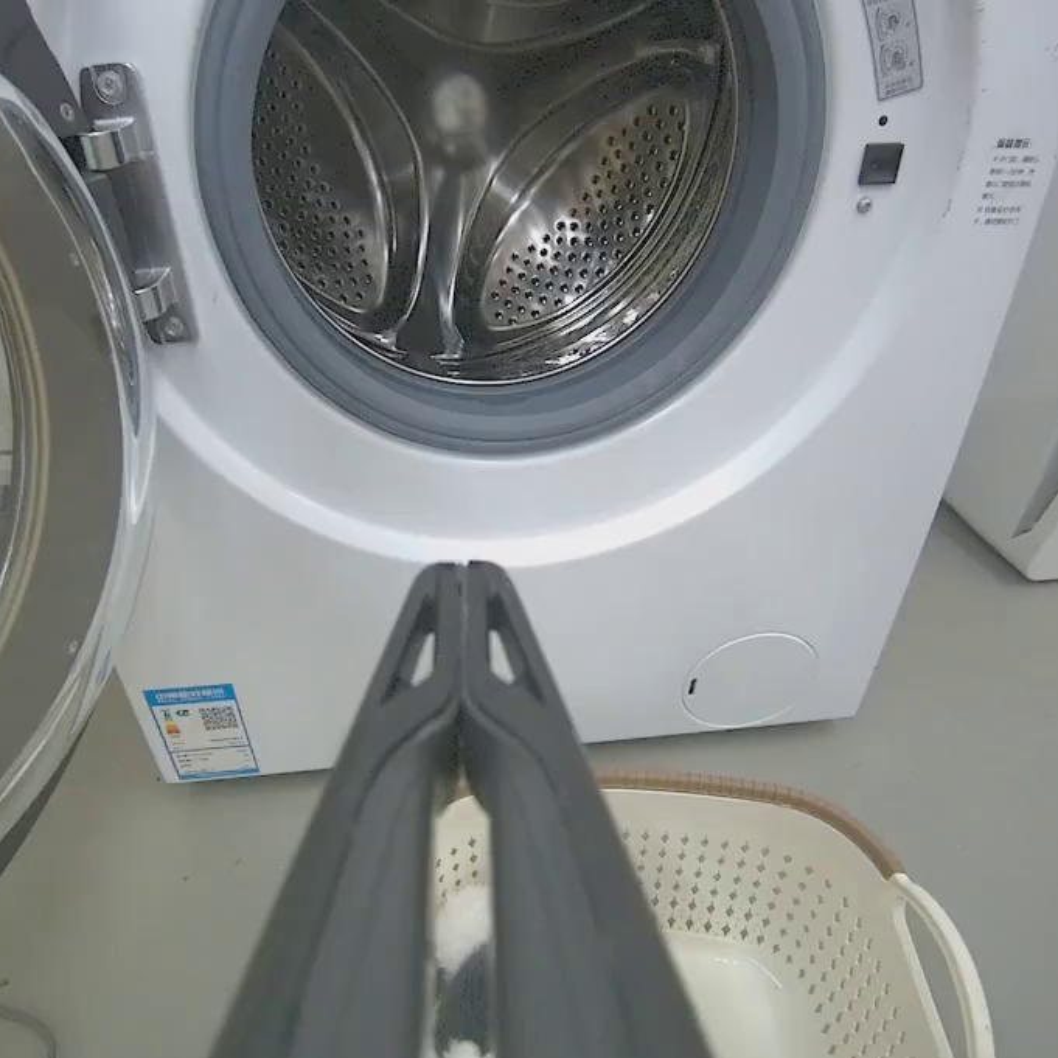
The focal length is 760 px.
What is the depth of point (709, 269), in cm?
46.9
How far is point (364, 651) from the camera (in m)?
0.569
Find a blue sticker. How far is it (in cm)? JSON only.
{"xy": [198, 712], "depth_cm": 59.5}
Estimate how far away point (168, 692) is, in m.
0.581
